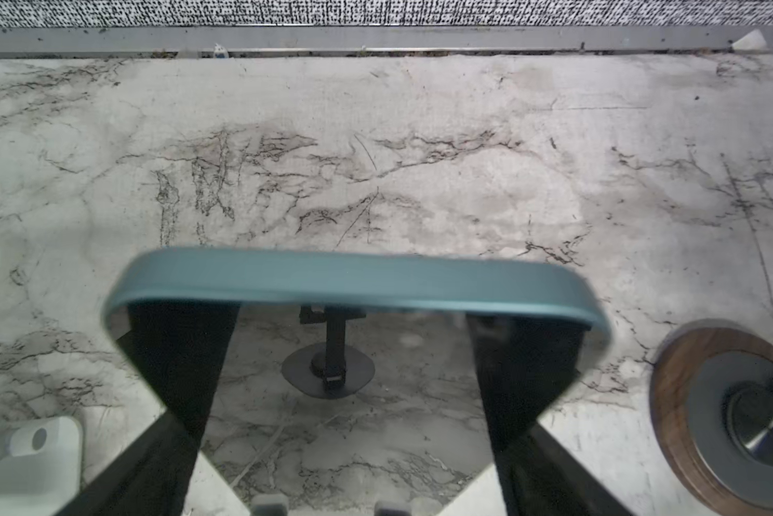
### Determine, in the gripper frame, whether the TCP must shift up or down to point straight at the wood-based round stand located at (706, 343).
down

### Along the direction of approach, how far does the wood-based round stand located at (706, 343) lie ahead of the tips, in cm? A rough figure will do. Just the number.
8

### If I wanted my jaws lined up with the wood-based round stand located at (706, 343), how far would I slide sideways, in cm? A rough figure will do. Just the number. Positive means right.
21

